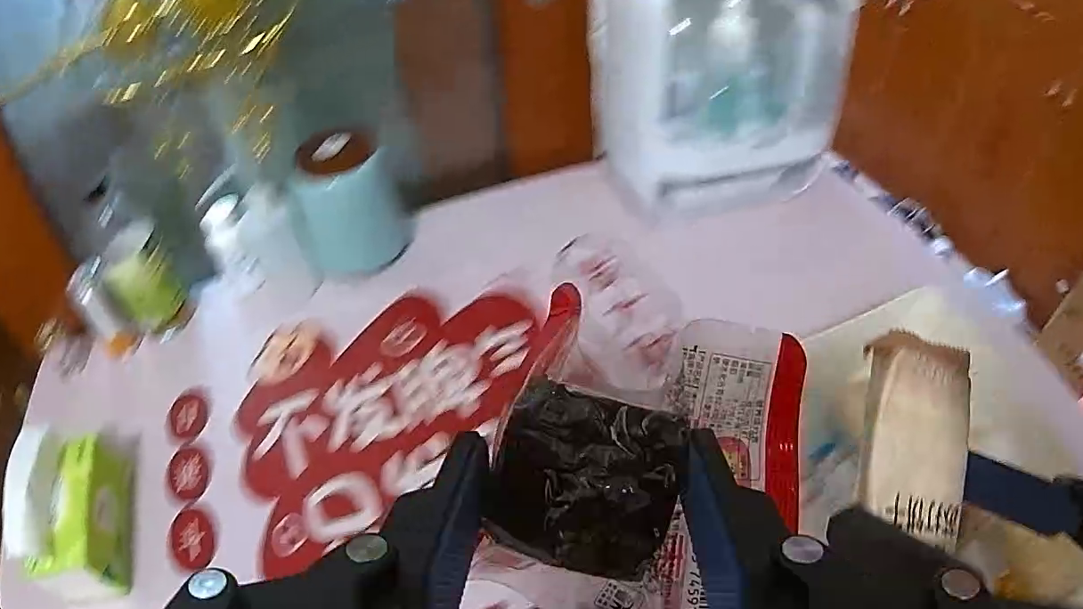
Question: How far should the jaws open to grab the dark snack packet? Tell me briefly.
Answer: To fit around the dark snack packet, the fingers should spread 3.8 cm.

